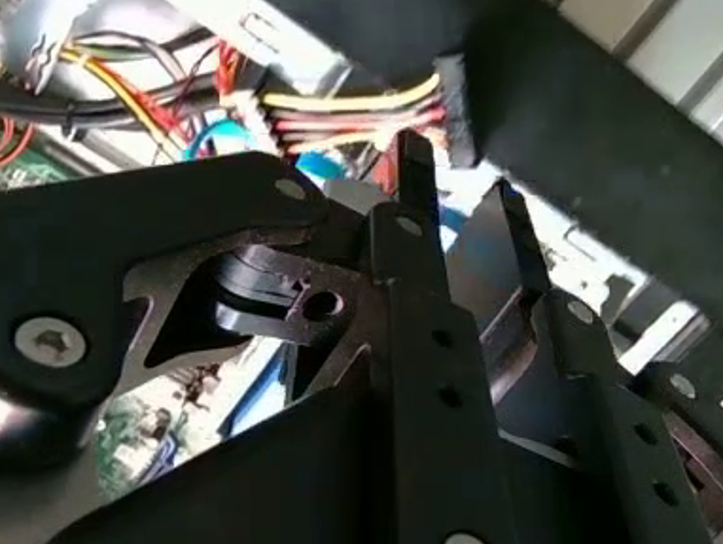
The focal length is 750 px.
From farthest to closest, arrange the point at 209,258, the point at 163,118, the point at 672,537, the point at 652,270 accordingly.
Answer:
the point at 163,118 → the point at 652,270 → the point at 209,258 → the point at 672,537

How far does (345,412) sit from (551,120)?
10.5 centimetres

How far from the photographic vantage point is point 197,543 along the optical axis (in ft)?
0.210

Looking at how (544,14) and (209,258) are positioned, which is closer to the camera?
(209,258)

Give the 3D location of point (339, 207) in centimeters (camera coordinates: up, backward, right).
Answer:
(1.1, -12.2, -0.3)

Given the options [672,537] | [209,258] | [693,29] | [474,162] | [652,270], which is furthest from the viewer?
[693,29]

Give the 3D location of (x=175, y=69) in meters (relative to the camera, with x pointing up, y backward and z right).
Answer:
(0.083, -0.308, -0.076)

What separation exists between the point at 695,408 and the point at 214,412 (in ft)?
1.047

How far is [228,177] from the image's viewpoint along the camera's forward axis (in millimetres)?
108

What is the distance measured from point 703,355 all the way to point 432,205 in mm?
102

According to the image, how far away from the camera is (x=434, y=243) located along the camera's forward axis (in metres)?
0.118

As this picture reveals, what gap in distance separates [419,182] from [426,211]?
11 millimetres

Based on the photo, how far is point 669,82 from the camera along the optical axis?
0.330 m

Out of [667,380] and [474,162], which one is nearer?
[667,380]

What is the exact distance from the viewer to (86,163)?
0.359 m

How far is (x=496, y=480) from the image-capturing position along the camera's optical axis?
0.076m

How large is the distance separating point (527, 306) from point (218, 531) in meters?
0.076

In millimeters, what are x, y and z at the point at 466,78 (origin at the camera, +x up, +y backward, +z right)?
(39, -150, 21)

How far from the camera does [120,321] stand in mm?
78

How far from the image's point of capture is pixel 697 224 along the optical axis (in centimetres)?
17.4

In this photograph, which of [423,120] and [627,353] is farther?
[627,353]

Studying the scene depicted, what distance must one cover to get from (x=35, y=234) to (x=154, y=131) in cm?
20.1

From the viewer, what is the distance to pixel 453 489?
0.236 feet
